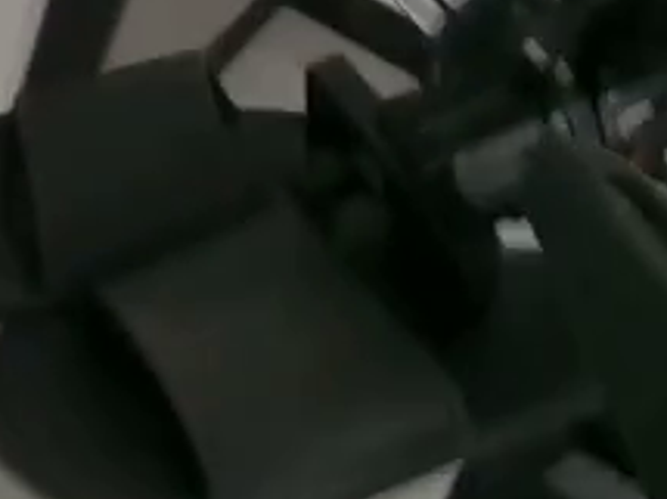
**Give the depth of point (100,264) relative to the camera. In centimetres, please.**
28.3 cm

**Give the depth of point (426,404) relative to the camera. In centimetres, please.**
27.8 cm

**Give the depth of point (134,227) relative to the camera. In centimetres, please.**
28.9 cm

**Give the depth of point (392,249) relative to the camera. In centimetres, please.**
32.3 cm

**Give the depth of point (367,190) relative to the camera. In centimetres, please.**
33.1 cm

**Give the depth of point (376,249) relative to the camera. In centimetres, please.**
32.1 cm

